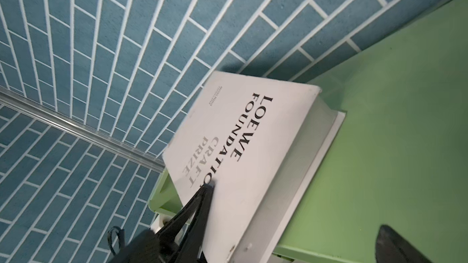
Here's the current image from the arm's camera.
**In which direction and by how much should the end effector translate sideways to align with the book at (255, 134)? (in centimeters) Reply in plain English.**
Approximately 0.4 cm left.

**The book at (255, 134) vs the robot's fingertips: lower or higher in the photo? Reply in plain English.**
The book at (255, 134) is higher in the photo.

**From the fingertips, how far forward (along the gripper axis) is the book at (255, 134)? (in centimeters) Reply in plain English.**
The book at (255, 134): 14.1 cm.

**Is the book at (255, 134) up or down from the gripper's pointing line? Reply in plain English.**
Go down.

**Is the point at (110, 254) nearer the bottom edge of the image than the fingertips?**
Yes.

